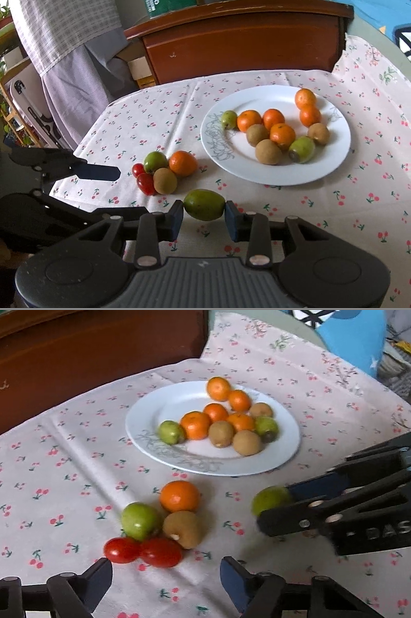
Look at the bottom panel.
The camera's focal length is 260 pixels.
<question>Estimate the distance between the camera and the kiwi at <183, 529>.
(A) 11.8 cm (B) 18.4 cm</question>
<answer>(B)</answer>
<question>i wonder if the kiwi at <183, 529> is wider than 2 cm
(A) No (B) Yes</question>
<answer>(B)</answer>
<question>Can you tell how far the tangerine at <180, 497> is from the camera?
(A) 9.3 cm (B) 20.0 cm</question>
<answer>(B)</answer>
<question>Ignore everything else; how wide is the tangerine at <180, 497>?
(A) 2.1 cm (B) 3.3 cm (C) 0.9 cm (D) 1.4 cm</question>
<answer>(B)</answer>
